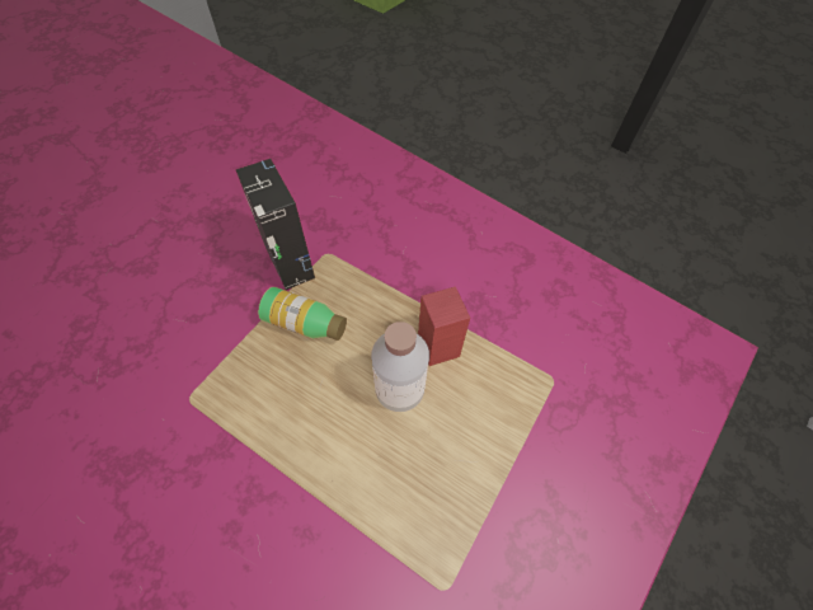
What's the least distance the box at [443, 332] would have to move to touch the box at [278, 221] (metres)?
0.164m

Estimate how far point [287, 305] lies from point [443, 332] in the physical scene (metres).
0.193m

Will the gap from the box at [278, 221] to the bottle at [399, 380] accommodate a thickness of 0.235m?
no

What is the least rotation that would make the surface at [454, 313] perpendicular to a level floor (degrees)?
89 degrees

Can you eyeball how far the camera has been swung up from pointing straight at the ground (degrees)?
32 degrees

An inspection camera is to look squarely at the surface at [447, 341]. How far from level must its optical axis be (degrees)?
0 degrees

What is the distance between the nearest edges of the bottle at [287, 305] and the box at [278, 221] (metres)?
0.015m

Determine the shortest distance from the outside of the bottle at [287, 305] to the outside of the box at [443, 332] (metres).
0.089m

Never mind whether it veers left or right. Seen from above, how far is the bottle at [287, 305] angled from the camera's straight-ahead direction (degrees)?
71 degrees

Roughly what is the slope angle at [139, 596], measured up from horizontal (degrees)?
0 degrees

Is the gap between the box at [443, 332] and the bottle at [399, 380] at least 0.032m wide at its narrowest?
no

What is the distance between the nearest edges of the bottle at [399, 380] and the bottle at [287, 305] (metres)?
0.064m

